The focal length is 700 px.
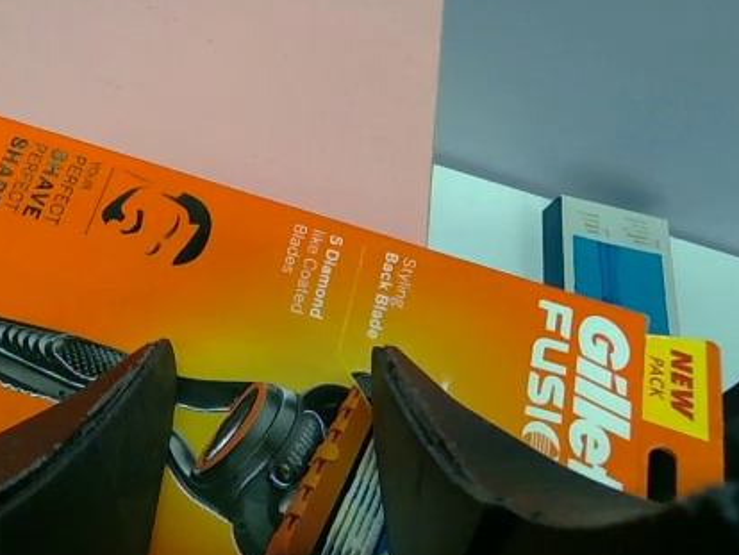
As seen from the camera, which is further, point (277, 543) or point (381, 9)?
point (381, 9)

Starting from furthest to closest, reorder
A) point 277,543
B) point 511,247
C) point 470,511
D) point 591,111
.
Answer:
point 511,247 → point 591,111 → point 277,543 → point 470,511

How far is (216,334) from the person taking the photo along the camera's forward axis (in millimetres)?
153

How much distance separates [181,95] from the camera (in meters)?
0.208

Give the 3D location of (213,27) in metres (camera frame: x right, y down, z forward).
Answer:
(-0.050, -0.080, 0.221)

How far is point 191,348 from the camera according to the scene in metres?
0.150

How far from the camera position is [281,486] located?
14.5cm

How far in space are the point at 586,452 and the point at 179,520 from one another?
3.65 inches

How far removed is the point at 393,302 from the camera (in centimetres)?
16.9

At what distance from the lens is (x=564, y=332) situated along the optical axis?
17.7cm

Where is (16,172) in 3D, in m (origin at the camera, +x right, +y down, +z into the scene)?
(-0.081, -0.024, 0.153)

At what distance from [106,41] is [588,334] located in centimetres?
16.3

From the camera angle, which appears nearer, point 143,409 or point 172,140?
point 143,409

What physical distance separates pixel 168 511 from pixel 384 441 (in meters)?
0.046

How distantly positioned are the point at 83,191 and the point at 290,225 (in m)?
0.049

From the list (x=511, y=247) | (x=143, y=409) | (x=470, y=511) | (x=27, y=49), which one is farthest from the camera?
(x=511, y=247)

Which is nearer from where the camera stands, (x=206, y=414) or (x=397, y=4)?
(x=206, y=414)

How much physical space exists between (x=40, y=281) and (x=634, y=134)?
22.36 inches

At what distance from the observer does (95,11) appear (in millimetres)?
211

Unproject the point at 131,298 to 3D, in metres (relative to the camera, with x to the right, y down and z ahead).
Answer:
(-0.052, 0.005, 0.150)

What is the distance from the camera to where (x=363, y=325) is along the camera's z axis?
0.164m

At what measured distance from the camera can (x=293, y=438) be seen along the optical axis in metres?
0.149

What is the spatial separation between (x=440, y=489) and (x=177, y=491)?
0.248 feet
